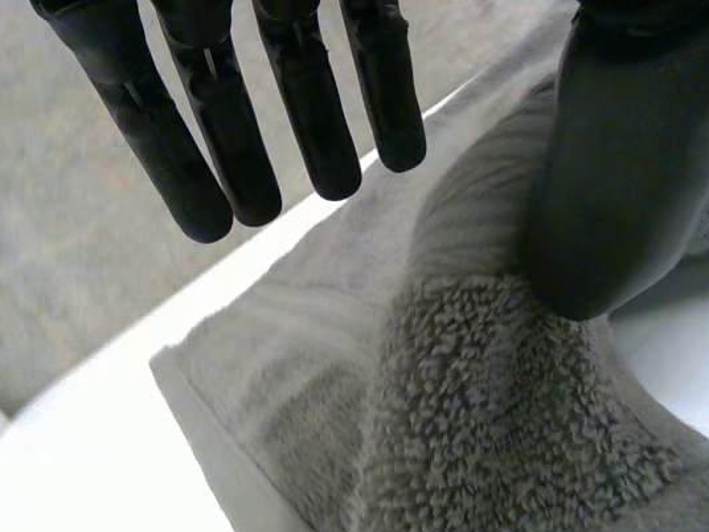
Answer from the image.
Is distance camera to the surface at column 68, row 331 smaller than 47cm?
nope
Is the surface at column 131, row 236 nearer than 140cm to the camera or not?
yep
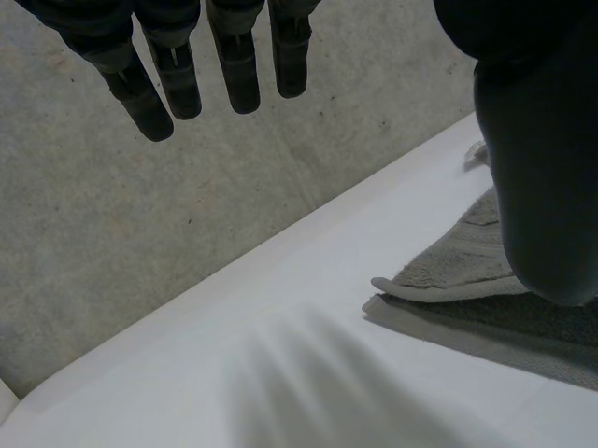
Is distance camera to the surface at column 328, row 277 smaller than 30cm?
nope
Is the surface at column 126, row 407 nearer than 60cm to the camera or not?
yep
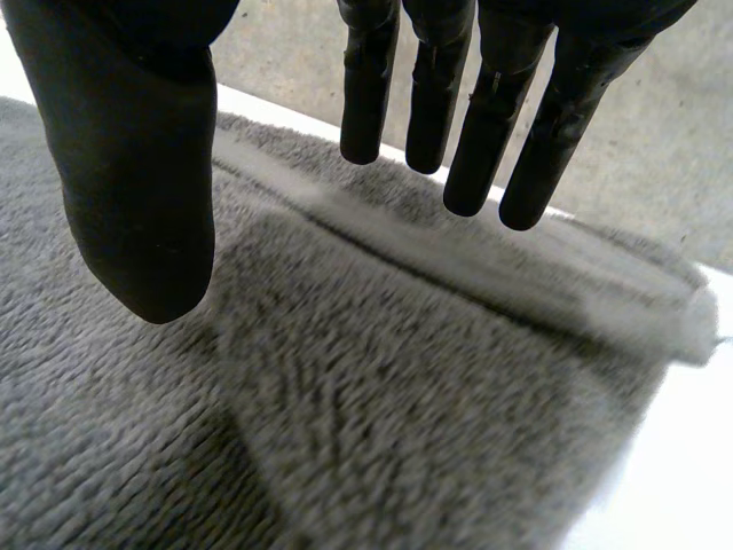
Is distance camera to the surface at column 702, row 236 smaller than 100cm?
yep
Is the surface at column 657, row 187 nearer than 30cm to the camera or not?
nope
